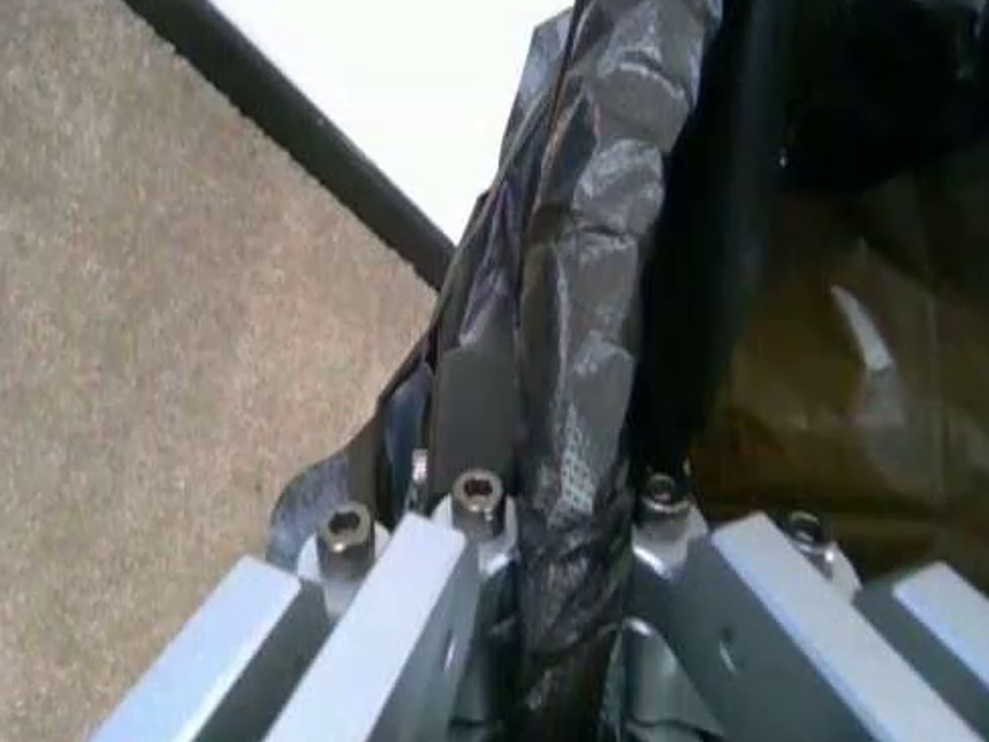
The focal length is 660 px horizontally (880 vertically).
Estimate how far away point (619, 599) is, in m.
0.09
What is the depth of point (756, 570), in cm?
7.7
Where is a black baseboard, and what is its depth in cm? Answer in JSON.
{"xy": [311, 146], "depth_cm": 55.7}
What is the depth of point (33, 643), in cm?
38.0
